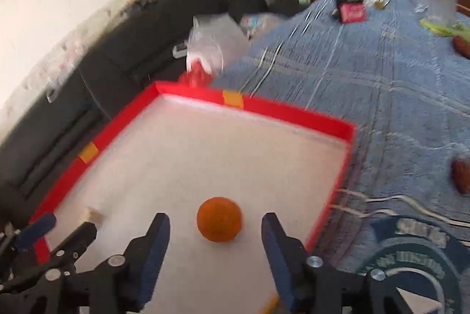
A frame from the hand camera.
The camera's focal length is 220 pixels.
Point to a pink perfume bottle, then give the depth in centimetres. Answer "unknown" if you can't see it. unknown
